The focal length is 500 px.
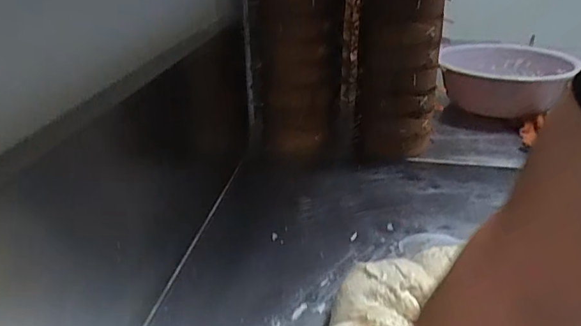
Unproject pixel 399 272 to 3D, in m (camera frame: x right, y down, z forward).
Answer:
(0.137, 0.136, 0.621)

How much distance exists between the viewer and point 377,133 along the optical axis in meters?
1.16

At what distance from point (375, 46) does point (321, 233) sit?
1.494 feet

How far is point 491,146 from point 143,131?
80.8cm

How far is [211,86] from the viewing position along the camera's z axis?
3.488 ft

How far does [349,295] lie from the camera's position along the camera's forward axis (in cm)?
62.4

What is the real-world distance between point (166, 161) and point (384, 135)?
52.7 centimetres

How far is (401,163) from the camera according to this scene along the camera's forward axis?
1108 mm

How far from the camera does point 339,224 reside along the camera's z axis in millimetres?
883

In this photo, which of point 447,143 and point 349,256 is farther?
point 447,143

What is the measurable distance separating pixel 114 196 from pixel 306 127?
52.9cm

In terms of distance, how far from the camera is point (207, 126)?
119.3 centimetres

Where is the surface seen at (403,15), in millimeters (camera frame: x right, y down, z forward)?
(234, -304, 1019)

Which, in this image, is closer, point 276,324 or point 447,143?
point 276,324

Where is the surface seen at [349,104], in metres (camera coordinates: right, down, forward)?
(0.172, -0.171, 1.444)

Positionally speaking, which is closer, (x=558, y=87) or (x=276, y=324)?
(x=276, y=324)

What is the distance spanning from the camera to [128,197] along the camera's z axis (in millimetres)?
1296

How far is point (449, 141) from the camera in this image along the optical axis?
1.23 meters

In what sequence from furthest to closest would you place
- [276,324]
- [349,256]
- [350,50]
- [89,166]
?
[350,50], [89,166], [349,256], [276,324]

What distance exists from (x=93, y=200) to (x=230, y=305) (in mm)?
696

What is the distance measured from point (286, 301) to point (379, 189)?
1.202 ft

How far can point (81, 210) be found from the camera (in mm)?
1281

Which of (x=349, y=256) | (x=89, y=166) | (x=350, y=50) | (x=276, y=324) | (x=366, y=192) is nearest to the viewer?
(x=276, y=324)
